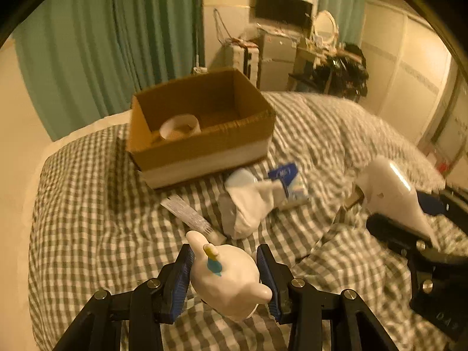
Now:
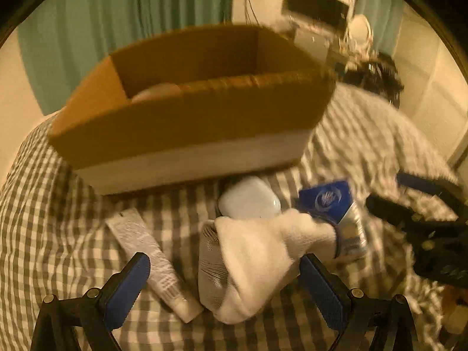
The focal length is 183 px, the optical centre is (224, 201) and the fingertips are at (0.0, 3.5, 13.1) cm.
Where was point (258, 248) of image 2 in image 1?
[249, 197]
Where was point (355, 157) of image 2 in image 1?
[305, 148]
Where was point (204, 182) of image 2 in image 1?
[213, 175]
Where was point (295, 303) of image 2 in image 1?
[271, 221]
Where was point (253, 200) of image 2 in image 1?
[242, 180]
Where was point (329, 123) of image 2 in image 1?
[286, 129]
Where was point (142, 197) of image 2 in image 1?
[177, 188]
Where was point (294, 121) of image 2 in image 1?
[259, 139]
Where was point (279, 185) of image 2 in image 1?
[256, 171]
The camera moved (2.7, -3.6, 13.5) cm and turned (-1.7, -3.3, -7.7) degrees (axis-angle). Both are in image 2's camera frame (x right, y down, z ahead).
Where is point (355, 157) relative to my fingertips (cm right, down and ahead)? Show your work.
Same point in image 1: (305, 148)
Lens distortion: too large to triangulate
Depth by eye ≈ 18.4 cm
Right of the camera ≈ 16.8 cm
Down from the camera ≈ -5.7 cm
Offset = (right, down, depth) - fingertips = (16.8, -5.7, 18.4) - (0.0, 3.5, 13.1) = (16.8, -9.2, 5.3) cm
Would the fingertips close on that exact spot? no
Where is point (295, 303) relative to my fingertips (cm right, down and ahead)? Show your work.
Same point in image 1: (271, 221)
Lens distortion: too large to triangulate
Depth by eye ≈ 12.3 cm
Right of the camera ≈ 5.7 cm
Down from the camera ≈ 8.2 cm
Offset = (right, down, depth) - fingertips = (5.7, 8.2, 12.3) - (0.0, 3.5, 13.1) = (5.7, 4.7, -0.8) cm
Would the fingertips close on that exact spot? no
